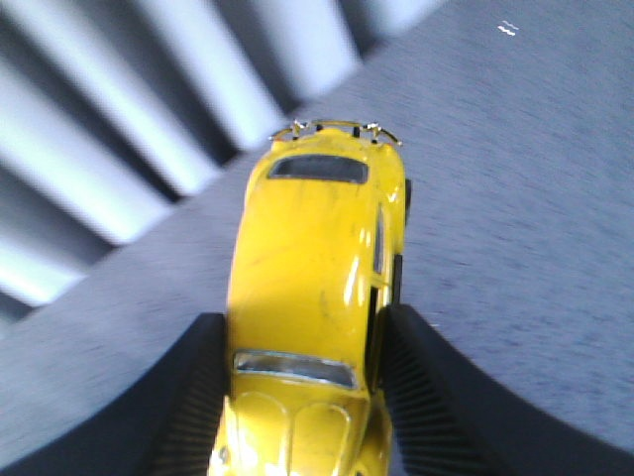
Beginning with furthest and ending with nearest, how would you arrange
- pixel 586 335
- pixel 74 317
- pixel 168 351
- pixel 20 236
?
pixel 74 317, pixel 20 236, pixel 586 335, pixel 168 351

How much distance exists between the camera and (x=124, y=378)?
1.288 feet

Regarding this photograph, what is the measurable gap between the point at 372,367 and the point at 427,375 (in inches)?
1.06

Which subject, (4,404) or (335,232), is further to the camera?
(4,404)

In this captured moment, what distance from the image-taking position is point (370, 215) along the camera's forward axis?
11.2 centimetres

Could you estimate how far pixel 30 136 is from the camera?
0.35m

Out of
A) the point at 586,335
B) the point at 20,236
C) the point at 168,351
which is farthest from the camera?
the point at 20,236

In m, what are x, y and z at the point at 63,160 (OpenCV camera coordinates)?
(-0.193, -0.042, 0.371)

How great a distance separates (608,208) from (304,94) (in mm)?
263

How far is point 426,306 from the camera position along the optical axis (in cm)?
34.0

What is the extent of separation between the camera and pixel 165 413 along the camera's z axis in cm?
7.5

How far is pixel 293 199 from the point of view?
113 mm

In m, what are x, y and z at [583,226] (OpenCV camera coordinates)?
(0.181, 0.007, 0.333)

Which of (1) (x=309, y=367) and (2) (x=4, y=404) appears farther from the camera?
(2) (x=4, y=404)

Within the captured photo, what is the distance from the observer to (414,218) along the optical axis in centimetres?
37.8

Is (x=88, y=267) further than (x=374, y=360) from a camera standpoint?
Yes

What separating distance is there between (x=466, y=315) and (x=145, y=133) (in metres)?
0.28

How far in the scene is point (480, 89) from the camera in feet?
1.39

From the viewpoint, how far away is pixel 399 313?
10.9cm

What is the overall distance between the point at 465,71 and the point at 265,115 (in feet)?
0.60

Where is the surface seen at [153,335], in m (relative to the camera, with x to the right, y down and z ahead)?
(-0.136, 0.099, 0.403)

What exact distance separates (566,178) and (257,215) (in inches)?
12.24

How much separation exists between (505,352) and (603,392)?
0.182ft
